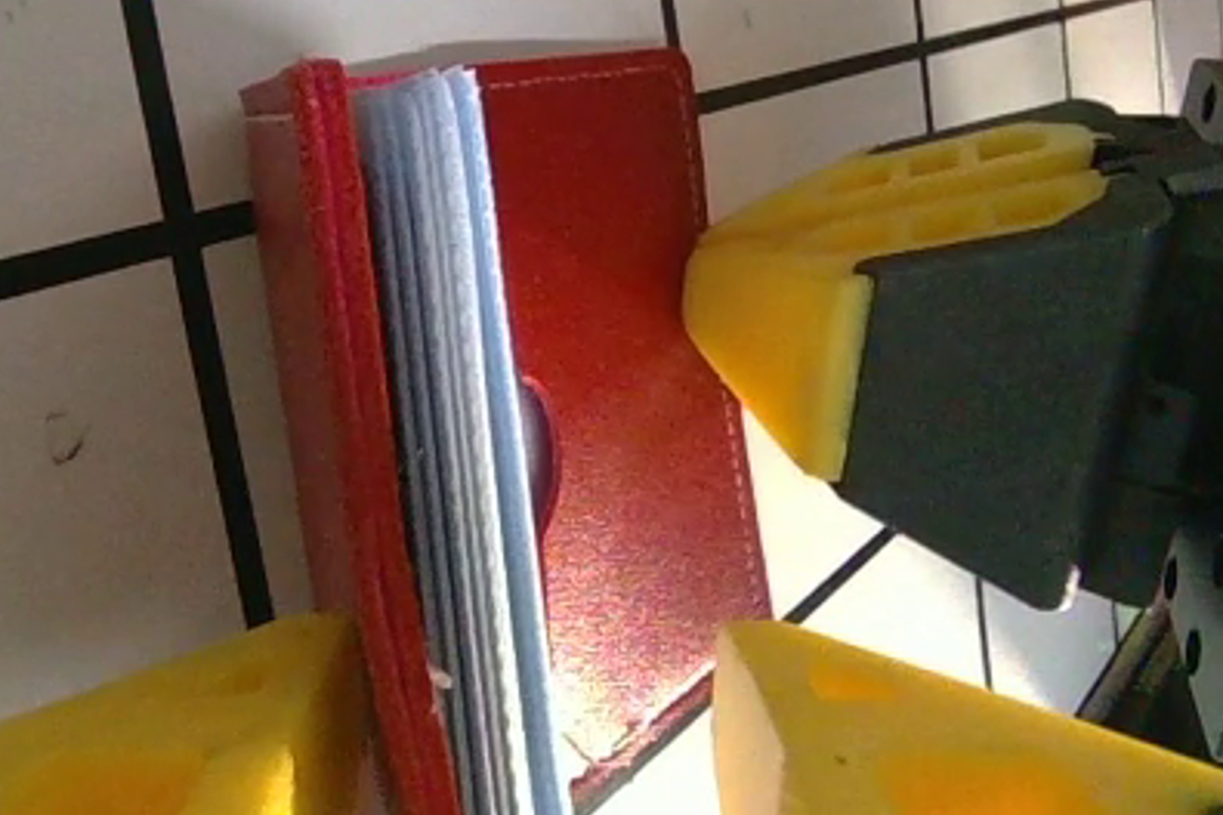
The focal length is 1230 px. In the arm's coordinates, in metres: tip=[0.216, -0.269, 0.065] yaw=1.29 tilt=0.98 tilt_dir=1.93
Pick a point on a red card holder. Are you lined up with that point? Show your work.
Red card holder: at (594, 140)
Where the gripper would land if lowered straight down: (502, 668)
Error right in the picture ≈ 0.067 m
Error up in the picture ≈ 0.052 m
Picture right, in the arm's axes = (cos(yaw), sin(yaw)) = (cos(1.29), sin(1.29)) = (0.277, 0.961)
Picture up, in the arm's axes = (-sin(yaw), cos(yaw)) = (-0.961, 0.277)
Move = error right * picture right + error up * picture up = 0.067 * (0.277, 0.961) + 0.052 * (-0.961, 0.277) = (-0.031, 0.079) m
New position = tip + move = (0.216, -0.269) + (-0.031, 0.079) = (0.185, -0.190) m
Length of the move = sqrt((-0.031)^2 + 0.079^2) = 0.085 m
Lined up (within 0.02 m)? 0.085 >= 0.02, so no
